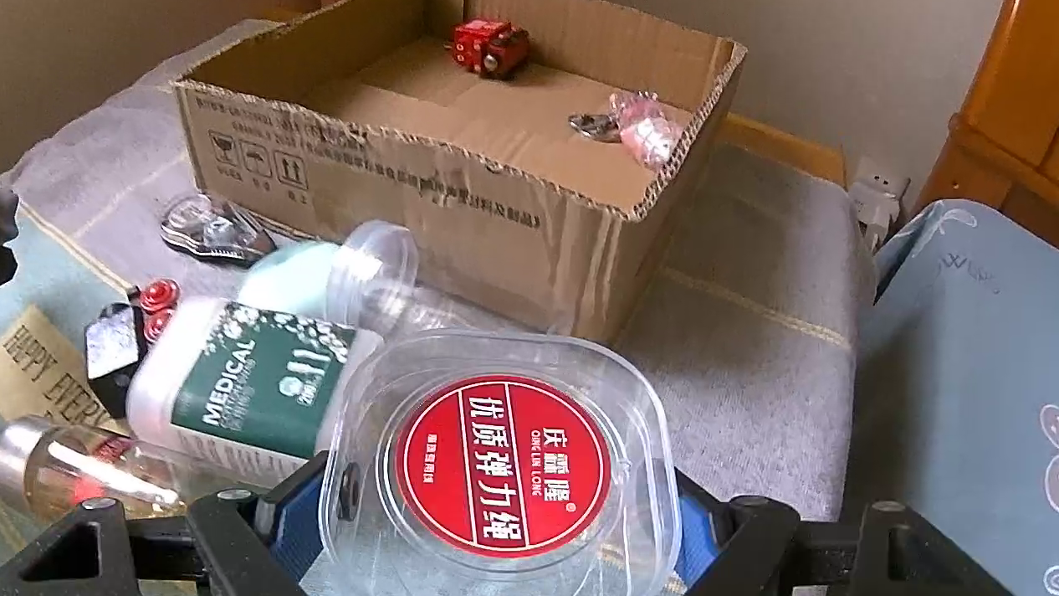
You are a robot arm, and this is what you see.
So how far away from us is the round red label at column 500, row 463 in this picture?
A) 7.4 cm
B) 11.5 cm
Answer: B
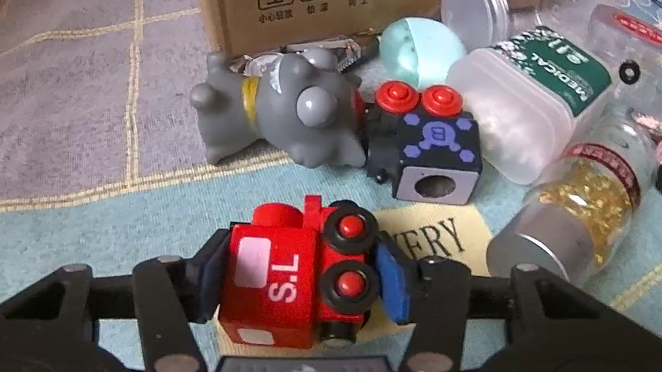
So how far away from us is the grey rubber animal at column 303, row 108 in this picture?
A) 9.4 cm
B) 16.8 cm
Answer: B
